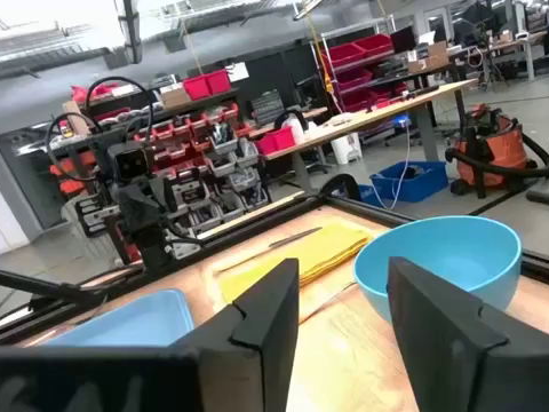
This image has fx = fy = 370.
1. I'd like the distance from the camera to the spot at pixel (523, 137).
Approximately 2.21 m
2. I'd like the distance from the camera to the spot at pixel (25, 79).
Approximately 4.19 m
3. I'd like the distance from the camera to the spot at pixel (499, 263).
Approximately 0.33 m
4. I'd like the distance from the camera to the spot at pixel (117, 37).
Approximately 4.08 m
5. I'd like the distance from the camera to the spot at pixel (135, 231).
Approximately 0.70 m
